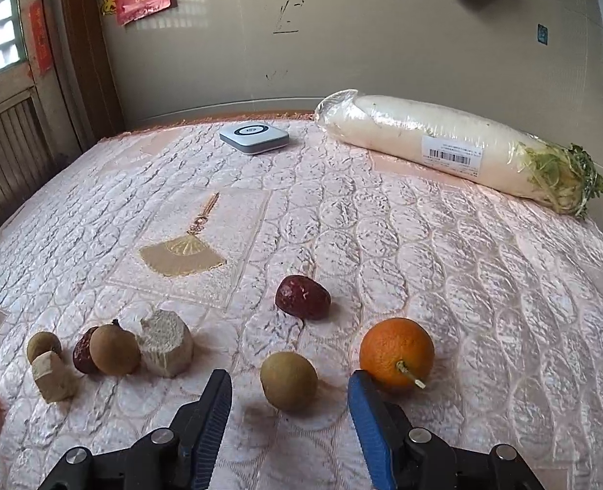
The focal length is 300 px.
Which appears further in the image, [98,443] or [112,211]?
[112,211]

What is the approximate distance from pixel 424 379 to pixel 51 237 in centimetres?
35.5

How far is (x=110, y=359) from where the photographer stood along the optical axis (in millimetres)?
116

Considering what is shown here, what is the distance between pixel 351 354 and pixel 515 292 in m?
0.123

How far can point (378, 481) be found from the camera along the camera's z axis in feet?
0.203

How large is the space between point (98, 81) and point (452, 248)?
0.840 m

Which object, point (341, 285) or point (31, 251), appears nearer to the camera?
point (341, 285)

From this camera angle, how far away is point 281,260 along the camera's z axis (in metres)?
0.189

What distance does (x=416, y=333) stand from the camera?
0.364 feet

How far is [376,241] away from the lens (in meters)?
0.202

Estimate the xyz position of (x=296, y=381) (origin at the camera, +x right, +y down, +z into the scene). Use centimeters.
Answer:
(-0.2, 5.2, 10.7)

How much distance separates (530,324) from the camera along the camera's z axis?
0.461ft

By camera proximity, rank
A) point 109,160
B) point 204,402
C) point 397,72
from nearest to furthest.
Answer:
point 204,402 → point 109,160 → point 397,72

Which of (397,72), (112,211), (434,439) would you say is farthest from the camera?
(397,72)

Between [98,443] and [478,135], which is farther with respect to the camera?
[478,135]

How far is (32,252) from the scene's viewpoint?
229mm

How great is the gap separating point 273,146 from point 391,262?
0.211 meters

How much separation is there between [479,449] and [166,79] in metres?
0.826

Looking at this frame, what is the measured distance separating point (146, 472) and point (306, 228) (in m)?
0.182

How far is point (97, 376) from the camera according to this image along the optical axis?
0.410 feet

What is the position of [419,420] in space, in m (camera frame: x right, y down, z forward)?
(0.053, 0.073, 0.106)

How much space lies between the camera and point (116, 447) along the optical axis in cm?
9.5

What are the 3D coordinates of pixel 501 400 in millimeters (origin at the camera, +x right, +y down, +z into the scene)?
(100, 69, 108)
